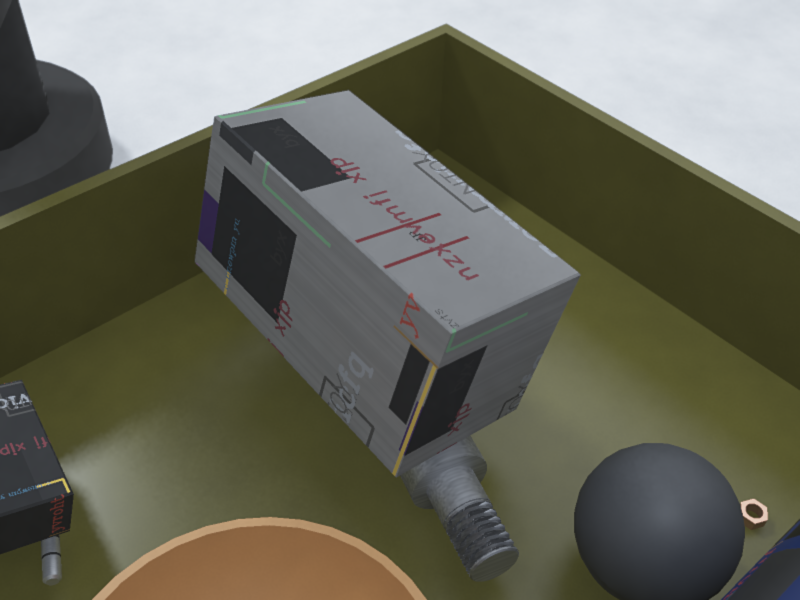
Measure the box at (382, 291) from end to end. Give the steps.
True size ~ 14.9 cm
Edge pixels: (209, 154), (520, 400)
Size in pixels = sqrt((520 - 209)**2 + (400 - 154)**2) = 397 px
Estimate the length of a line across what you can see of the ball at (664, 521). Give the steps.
True size ~ 5.4 cm
Edge pixels: (574, 521), (743, 521)
Size in pixels = 743 - 574 = 169 px
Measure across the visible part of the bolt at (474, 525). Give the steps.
True size ~ 4.6 cm
Edge pixels: (435, 456), (501, 573)
Size in pixels = sqrt((501 - 435)**2 + (573 - 456)**2) = 134 px
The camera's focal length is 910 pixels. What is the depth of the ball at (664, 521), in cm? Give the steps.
Distance = focal length * true size / size in pixels = 910 * 5.4 / 169 = 29.1 cm
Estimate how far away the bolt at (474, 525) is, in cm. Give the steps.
Distance = focal length * true size / size in pixels = 910 * 4.6 / 134 = 31.2 cm
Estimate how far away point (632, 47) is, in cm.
60.3
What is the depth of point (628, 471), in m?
0.30
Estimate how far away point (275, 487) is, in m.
0.35
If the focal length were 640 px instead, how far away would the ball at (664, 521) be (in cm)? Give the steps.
Distance = focal length * true size / size in pixels = 640 * 5.4 / 169 = 20.4 cm
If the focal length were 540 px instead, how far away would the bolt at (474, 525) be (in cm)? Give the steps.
Distance = focal length * true size / size in pixels = 540 * 4.6 / 134 = 18.5 cm
